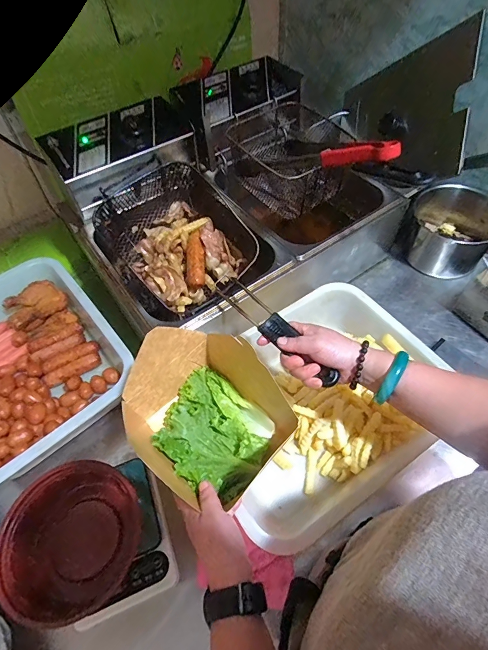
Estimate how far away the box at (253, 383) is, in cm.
44.7
